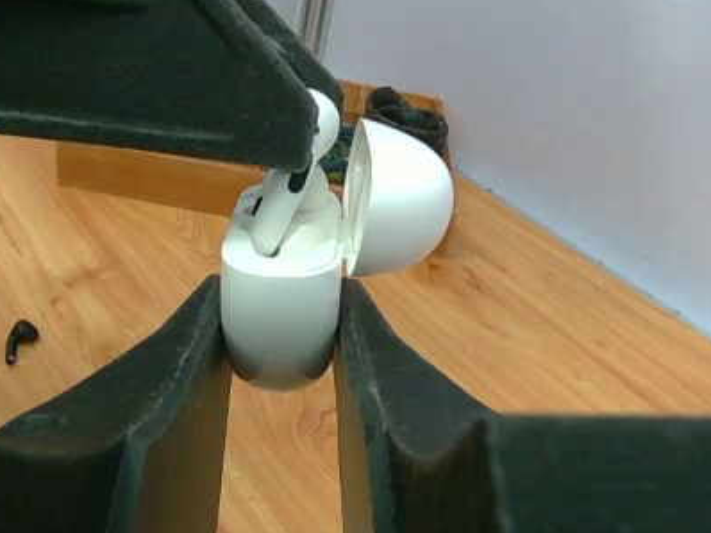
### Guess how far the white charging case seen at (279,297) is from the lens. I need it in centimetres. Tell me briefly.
The z-distance from the camera to the white charging case seen at (279,297) is 10.9 centimetres.

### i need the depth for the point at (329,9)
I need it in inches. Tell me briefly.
The point at (329,9) is at a depth of 35.9 inches.

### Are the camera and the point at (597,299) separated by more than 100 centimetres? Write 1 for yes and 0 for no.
0

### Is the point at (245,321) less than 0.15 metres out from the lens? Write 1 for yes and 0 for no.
1

